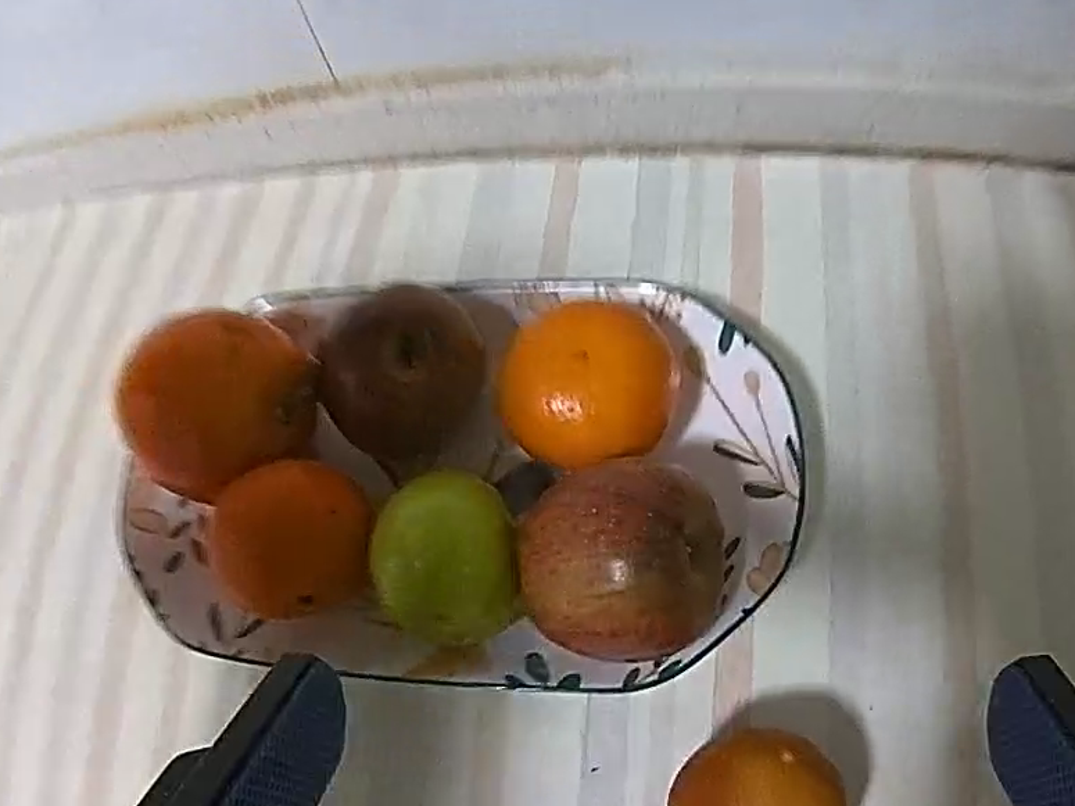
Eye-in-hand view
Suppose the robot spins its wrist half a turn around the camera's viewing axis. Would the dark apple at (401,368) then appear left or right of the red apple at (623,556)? Right
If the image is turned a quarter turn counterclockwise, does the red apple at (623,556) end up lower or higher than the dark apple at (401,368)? Higher
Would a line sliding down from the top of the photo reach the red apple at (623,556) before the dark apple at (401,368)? No
